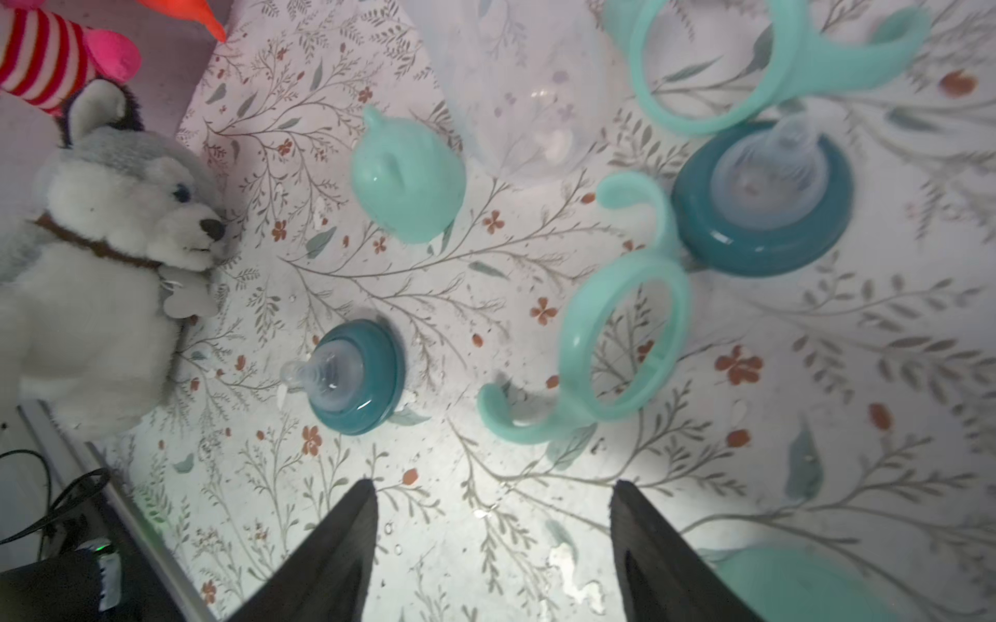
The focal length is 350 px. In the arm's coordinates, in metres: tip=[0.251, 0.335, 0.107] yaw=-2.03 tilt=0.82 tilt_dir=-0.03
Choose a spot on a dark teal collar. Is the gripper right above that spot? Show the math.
Dark teal collar: at (763, 199)
Spot straight below the gripper: (568, 459)
Gap right in the picture ≈ 0.090 m
Gap up in the picture ≈ 0.102 m
Picture right, in the arm's axes = (cos(yaw), sin(yaw)) = (cos(-2.03), sin(-2.03)) = (-0.443, -0.896)
Picture up, in the arm's axes = (-sin(yaw), cos(yaw)) = (0.896, -0.443)
Move = gap right × picture right + gap up × picture up = 0.090 × (-0.443, -0.896) + 0.102 × (0.896, -0.443) = (0.052, -0.126) m
New position = tip + move = (0.251, 0.335) + (0.052, -0.126) = (0.303, 0.209) m
Length of the move = √(0.052² + (-0.126)²) = 0.136 m
Lined up (within 0.02 m)? 0.136 ≥ 0.02, so no
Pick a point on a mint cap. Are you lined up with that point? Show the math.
Mint cap: at (409, 181)
Spot straight below the gripper: (568, 459)
Gap right in the picture ≈ -0.074 m
Gap up in the picture ≈ 0.138 m
Picture right, in the arm's axes = (cos(yaw), sin(yaw)) = (cos(-2.03), sin(-2.03)) = (-0.443, -0.896)
Picture up, in the arm's axes = (-sin(yaw), cos(yaw)) = (0.896, -0.443)
Move = gap right × picture right + gap up × picture up = -0.074 × (-0.443, -0.896) + 0.138 × (0.896, -0.443) = (0.156, 0.005) m
New position = tip + move = (0.251, 0.335) + (0.156, 0.005) = (0.407, 0.340) m
Length of the move = √(0.156² + 0.005²) = 0.156 m
Lined up (within 0.02 m)? 0.156 ≥ 0.02, so no
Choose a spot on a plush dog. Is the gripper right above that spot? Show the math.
Plush dog: at (107, 259)
Spot straight below the gripper: (568, 459)
Gap right in the picture ≈ -0.321 m
Gap up in the picture ≈ 0.118 m
Picture right, in the arm's axes = (cos(yaw), sin(yaw)) = (cos(-2.03), sin(-2.03)) = (-0.443, -0.896)
Picture up, in the arm's axes = (-sin(yaw), cos(yaw)) = (0.896, -0.443)
Move = gap right × picture right + gap up × picture up = -0.321 × (-0.443, -0.896) + 0.118 × (0.896, -0.443) = (0.248, 0.235) m
New position = tip + move = (0.251, 0.335) + (0.248, 0.235) = (0.499, 0.570) m
Length of the move = √(0.248² + 0.235²) = 0.342 m
Lined up (within 0.02 m)? 0.342 ≥ 0.02, so no
